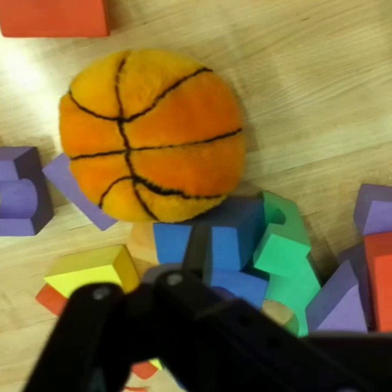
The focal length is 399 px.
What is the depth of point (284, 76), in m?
0.34
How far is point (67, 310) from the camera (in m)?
0.10
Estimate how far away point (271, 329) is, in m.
0.09
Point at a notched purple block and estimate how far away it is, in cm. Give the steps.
Location: (22, 196)
Opposite edges: (2, 148), (28, 236)
Apparent size = √((28 − 2)² + (236 − 148)²) = 92 px
True size ≈ 8.3 cm
Depth = focal length × true size / apparent size = 399 × 8.3 / 92 = 36.0 cm
